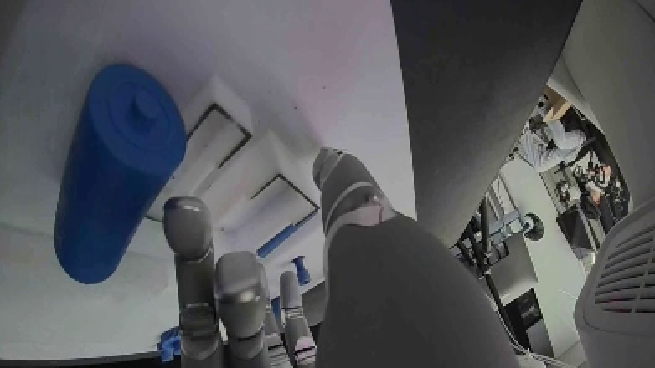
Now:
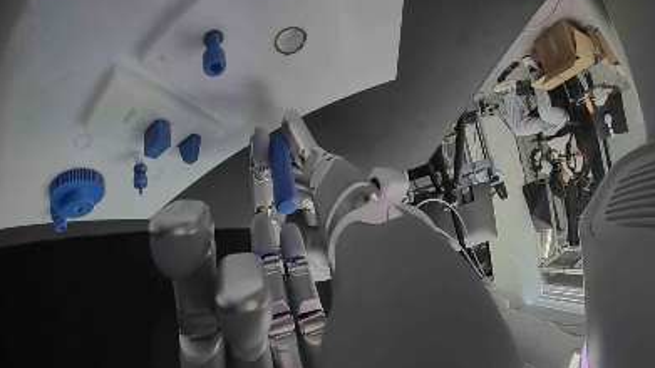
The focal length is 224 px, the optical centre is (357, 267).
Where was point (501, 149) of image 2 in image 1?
[528, 190]
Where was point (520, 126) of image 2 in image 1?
[541, 161]
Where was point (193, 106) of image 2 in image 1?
[279, 284]
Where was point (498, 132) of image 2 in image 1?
[522, 175]
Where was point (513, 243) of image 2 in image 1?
[557, 279]
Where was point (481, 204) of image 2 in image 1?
[517, 255]
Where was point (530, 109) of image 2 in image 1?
[547, 142]
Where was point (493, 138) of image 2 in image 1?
[518, 183]
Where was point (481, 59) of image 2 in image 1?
[483, 178]
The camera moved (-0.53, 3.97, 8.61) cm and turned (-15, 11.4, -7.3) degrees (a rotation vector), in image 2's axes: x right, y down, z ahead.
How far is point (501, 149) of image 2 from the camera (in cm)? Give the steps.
Same point in image 1: (528, 190)
Lens distortion: too large to triangulate
Depth ~ 248.6 cm
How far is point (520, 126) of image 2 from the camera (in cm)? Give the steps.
Same point in image 1: (541, 161)
Lens distortion: too large to triangulate
Depth ~ 175.7 cm
